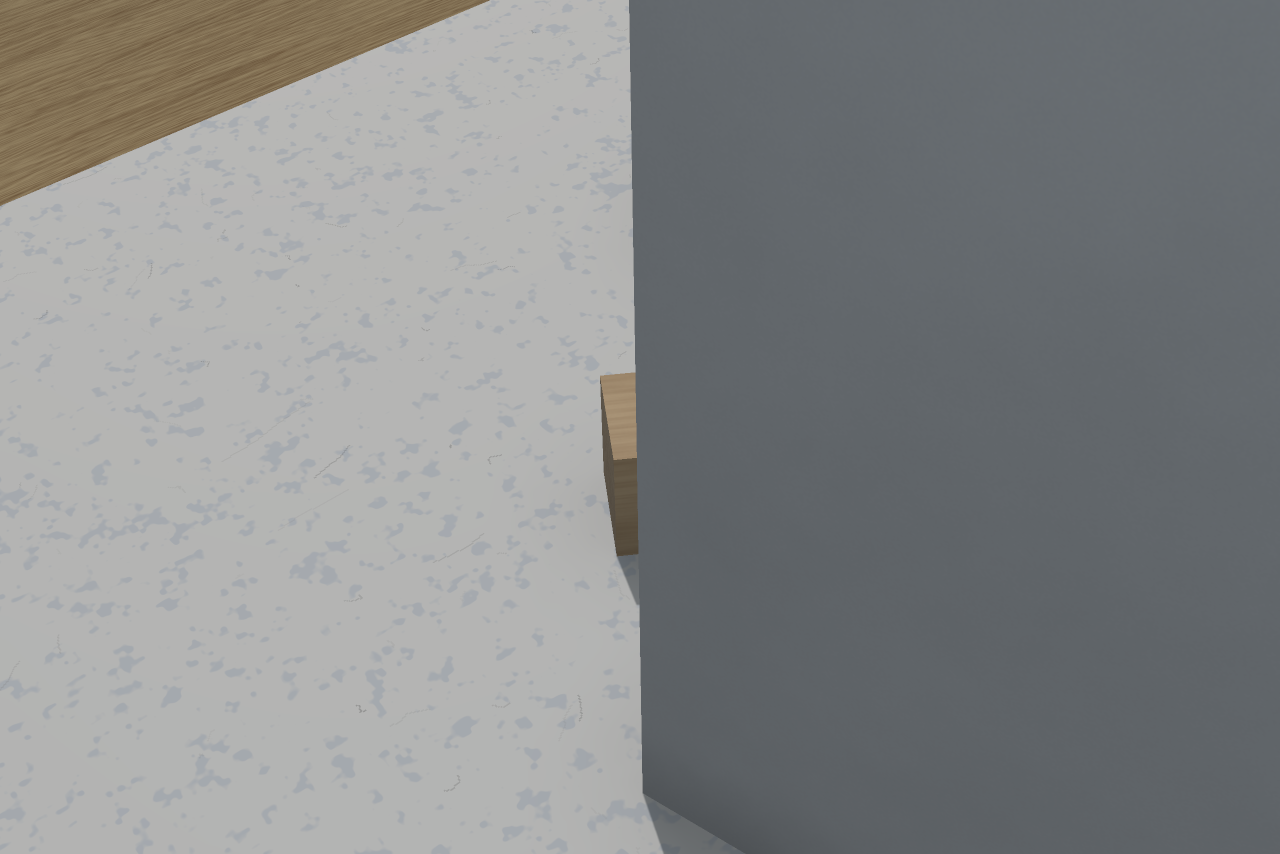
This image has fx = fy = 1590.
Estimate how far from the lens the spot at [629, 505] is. About 50.4 cm.
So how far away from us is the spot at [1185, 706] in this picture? The spot at [1185, 706] sits about 30.3 cm away.
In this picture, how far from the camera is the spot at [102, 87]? I'd say 215.3 cm.
